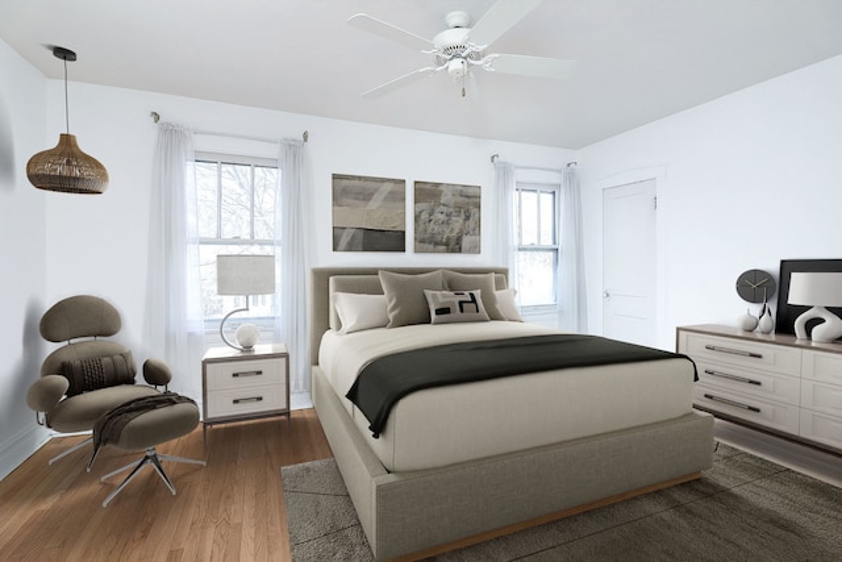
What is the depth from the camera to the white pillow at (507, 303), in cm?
373.8
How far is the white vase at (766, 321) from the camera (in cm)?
294.5
